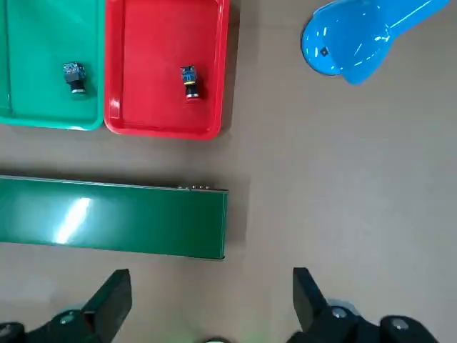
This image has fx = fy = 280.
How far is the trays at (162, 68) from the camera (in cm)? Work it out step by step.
True size ≈ 26.3 cm
Edges: (105, 67), (225, 70)
Apparent size = √((225 − 105)² + (70 − 67)²) = 120 px
Depth = focal length × true size ÷ apparent size = 280 × 26.3 ÷ 120 = 61.4 cm
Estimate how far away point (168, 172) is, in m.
0.663
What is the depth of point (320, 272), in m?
0.687
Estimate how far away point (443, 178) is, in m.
0.644
